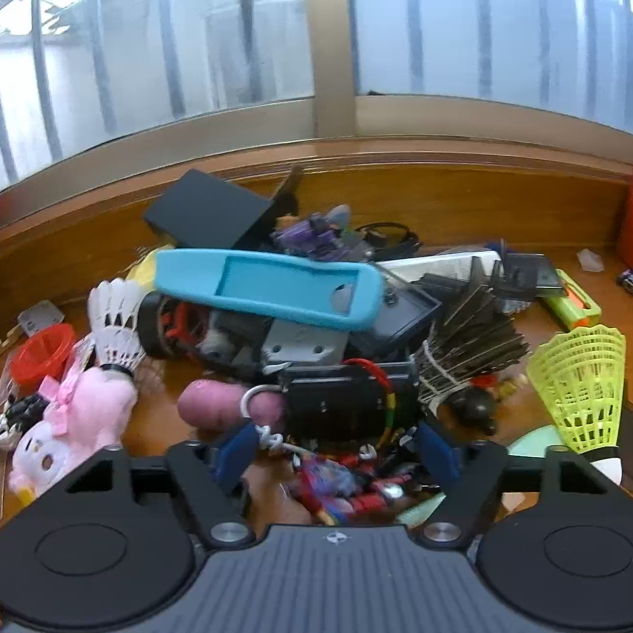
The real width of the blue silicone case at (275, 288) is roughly 1.4 inches.
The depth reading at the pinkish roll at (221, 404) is 6.8 inches.
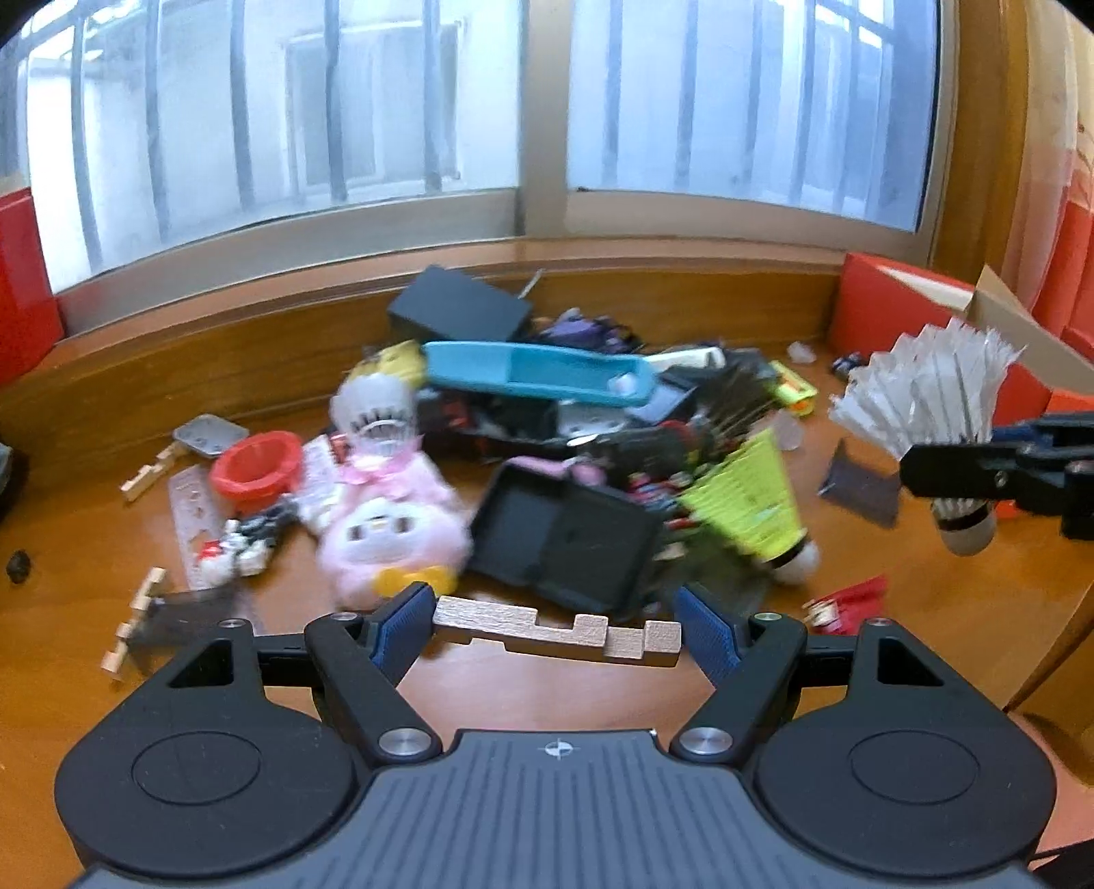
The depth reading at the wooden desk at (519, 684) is 8.5 inches.
